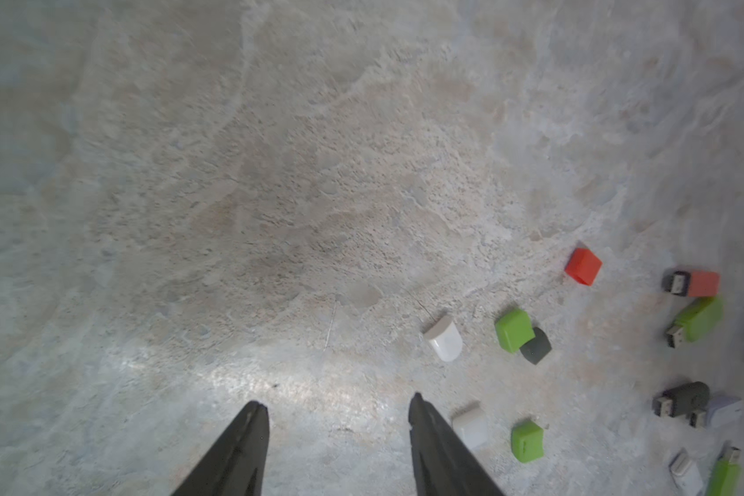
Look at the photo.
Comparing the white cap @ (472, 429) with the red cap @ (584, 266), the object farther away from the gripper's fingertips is the red cap.
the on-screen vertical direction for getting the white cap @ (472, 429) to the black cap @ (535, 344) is up
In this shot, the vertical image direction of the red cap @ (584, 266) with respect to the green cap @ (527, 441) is up.
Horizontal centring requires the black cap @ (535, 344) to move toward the left.
